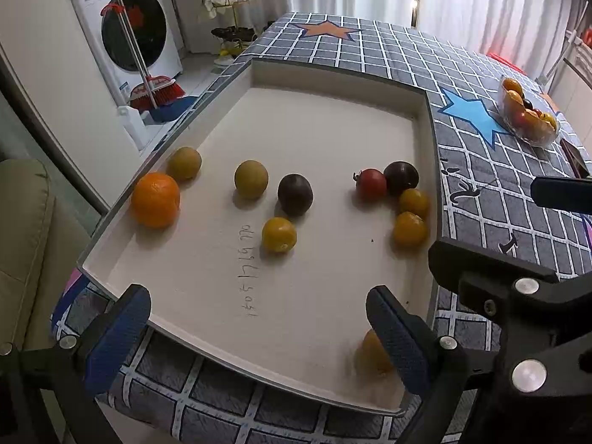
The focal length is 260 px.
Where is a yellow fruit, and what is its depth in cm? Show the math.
Pixel: (279, 234)
Edges: (261, 234), (296, 234)
Span in the image = 296 − 261 = 35 px
True span ≈ 2.1 cm
Depth = focal length × true span ÷ span in the image = 260 × 2.1 ÷ 35 = 15.6 cm
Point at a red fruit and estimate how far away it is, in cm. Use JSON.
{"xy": [371, 183], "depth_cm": 17.0}
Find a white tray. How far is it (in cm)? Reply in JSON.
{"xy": [323, 123], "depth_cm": 24.2}
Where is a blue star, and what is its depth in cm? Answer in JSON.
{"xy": [472, 112], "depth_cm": 24.6}
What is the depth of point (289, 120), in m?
0.249
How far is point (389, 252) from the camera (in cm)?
15.9
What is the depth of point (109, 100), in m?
0.778
